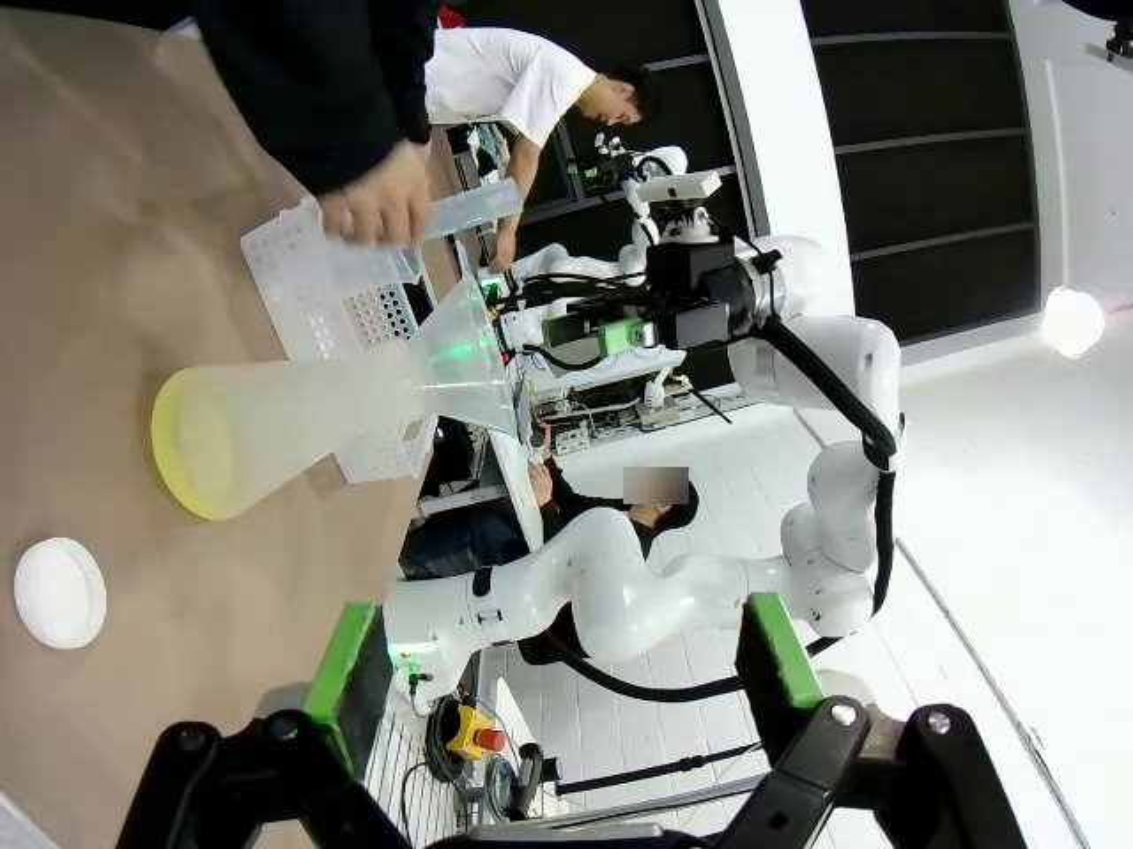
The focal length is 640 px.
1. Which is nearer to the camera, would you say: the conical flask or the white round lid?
It's the white round lid.
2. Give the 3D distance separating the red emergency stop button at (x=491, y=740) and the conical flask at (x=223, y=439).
Roughly 78.5 centimetres in a straight line.
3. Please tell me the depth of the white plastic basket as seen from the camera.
That's 52.7 centimetres.
